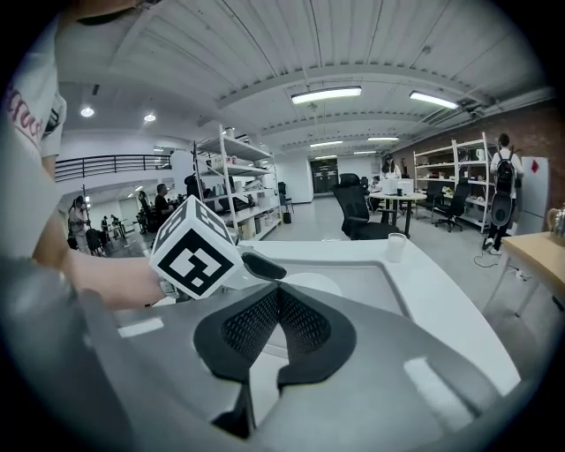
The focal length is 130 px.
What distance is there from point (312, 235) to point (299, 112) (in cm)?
269.9

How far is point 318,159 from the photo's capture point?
4.579 metres

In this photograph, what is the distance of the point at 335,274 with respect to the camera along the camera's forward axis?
0.283 meters

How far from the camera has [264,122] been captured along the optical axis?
2.756m

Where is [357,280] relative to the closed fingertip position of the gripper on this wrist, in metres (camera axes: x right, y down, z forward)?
(0.165, 0.067, 0.145)

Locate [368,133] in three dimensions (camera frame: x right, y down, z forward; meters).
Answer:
(2.958, -3.135, 3.638)

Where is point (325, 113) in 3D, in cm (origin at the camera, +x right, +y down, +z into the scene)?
(98.0, -257.8, 250.7)

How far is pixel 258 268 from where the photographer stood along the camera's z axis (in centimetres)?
21.2

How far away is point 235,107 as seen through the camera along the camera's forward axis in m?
1.933

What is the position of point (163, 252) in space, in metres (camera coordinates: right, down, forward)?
(-0.092, 0.022, 0.082)

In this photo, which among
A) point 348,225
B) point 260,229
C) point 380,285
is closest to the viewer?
point 380,285

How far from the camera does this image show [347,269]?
0.293 meters

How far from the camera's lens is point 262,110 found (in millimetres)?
2238

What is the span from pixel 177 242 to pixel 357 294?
0.935 ft

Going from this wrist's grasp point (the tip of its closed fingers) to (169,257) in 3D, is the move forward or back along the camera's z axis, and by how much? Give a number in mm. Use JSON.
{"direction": "back", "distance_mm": 23}

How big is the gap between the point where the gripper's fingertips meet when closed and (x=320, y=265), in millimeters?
249

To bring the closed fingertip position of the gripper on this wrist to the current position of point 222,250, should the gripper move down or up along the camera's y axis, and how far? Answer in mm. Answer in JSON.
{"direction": "up", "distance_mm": 32}

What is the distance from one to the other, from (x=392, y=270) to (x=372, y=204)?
365.5 cm

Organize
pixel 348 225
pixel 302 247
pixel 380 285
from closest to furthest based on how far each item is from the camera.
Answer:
pixel 380 285 → pixel 302 247 → pixel 348 225

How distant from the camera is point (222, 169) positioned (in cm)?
147.5

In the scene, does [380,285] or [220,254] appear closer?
[220,254]

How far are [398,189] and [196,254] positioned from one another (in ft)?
7.013

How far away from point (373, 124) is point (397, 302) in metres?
4.772

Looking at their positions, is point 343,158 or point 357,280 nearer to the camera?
point 357,280

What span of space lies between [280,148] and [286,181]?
122.6cm

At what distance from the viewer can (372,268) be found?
0.895ft

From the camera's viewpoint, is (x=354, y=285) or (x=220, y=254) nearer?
(x=220, y=254)
